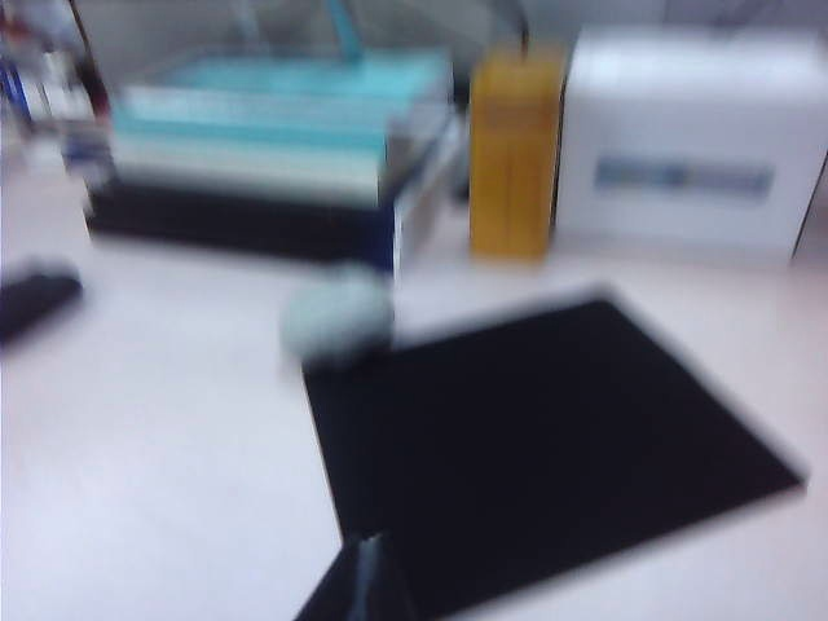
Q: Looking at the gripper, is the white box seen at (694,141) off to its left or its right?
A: right
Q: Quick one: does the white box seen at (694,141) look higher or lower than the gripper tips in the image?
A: higher
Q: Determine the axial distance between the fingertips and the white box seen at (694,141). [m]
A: 0.352 m
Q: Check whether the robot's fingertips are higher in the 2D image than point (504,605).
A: yes
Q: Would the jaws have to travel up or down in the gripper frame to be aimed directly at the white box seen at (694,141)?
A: down
